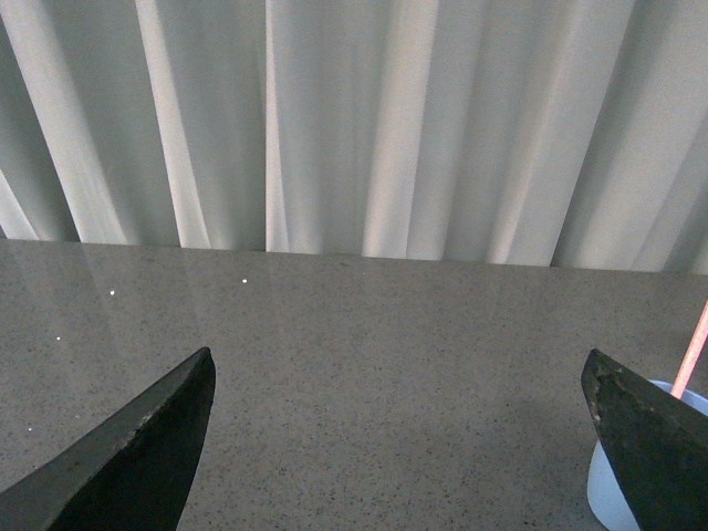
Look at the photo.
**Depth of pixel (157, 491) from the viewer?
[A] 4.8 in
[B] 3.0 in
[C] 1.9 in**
B

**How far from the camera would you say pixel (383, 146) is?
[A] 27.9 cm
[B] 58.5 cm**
B

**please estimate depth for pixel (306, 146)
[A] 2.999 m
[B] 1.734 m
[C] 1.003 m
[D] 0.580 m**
D

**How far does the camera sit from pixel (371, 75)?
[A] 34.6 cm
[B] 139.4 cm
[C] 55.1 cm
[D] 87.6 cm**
C

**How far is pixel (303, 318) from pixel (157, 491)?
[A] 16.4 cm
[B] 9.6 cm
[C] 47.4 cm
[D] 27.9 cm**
C

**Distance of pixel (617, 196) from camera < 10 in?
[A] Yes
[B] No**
B

